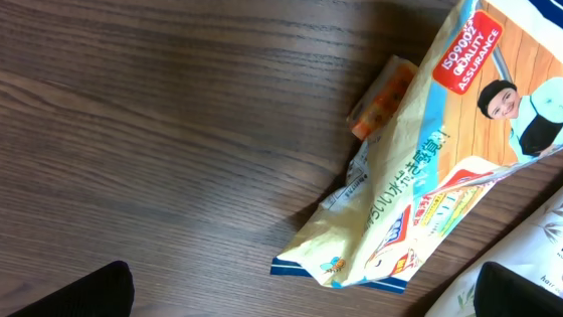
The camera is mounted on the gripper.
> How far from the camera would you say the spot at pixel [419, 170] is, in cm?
14.7
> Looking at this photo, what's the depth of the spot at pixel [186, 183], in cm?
23.9
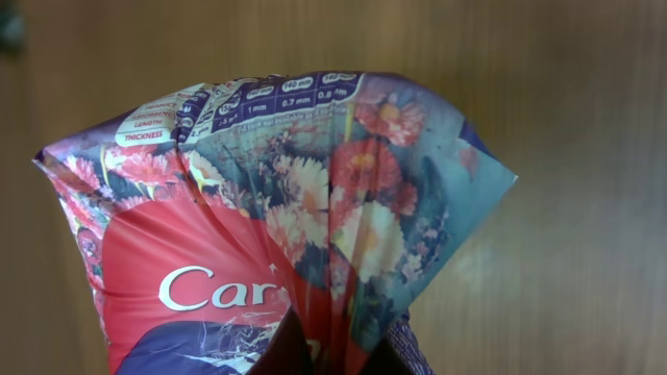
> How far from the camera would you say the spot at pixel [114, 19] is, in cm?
30.5
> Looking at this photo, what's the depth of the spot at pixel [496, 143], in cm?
21.9
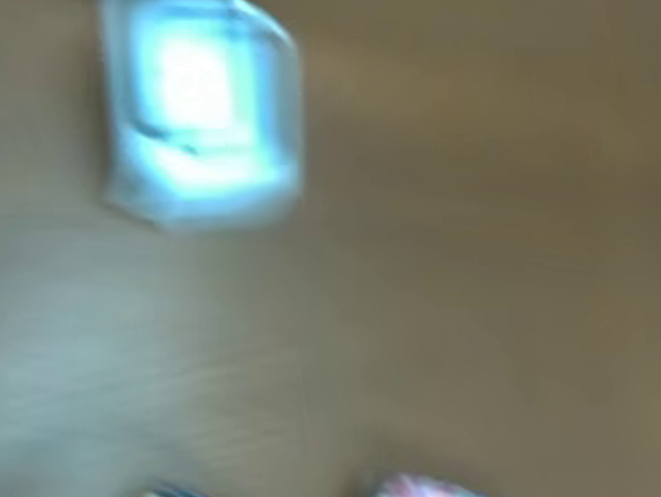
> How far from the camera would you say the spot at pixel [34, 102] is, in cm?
44.7
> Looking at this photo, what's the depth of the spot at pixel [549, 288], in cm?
62.4
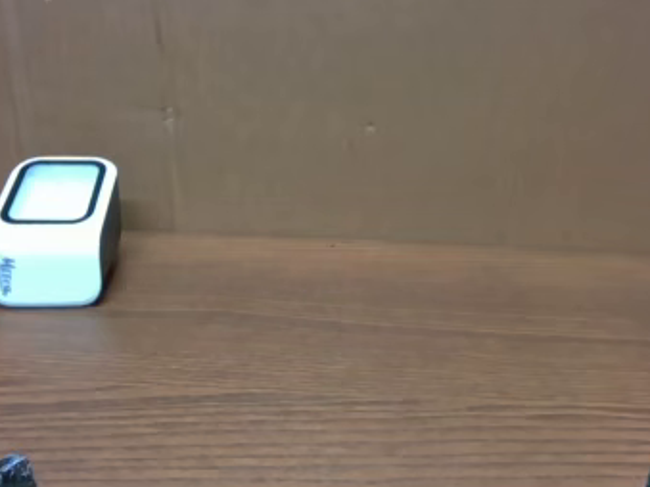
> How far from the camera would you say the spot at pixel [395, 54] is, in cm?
56.0
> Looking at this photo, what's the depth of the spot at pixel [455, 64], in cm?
56.0
